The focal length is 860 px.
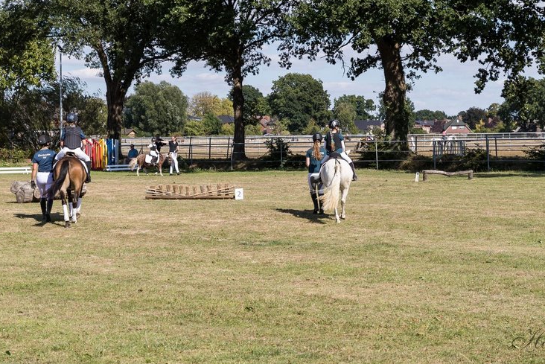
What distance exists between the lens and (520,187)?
2997 cm

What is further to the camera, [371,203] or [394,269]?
[371,203]

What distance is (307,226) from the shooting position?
1917 cm

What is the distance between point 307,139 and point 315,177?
3741 cm

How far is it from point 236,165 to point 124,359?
41879mm

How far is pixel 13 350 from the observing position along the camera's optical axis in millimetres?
8760

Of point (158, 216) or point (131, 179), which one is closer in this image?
point (158, 216)

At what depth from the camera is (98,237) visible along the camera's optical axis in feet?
58.7

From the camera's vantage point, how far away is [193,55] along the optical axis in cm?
5551

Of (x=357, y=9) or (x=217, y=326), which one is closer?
(x=217, y=326)

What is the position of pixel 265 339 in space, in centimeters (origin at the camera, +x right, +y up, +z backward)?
(-7, -165, -912)

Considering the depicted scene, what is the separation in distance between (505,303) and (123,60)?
48673 millimetres

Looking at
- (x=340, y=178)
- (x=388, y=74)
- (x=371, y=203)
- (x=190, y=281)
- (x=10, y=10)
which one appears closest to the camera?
(x=190, y=281)

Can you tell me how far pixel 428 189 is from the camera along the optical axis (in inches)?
1170

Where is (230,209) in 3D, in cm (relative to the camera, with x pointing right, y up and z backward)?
(-110, -73, -2303)

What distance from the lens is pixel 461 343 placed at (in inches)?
341

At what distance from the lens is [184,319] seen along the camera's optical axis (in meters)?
10.1

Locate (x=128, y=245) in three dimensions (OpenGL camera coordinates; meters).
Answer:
(-2.72, -1.20, -16.65)

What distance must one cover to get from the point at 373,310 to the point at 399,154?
34.7 m

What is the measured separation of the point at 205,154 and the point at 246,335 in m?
53.0

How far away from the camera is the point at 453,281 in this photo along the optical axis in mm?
12189

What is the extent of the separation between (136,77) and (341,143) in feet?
139

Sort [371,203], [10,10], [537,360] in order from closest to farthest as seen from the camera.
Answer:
[537,360] → [371,203] → [10,10]
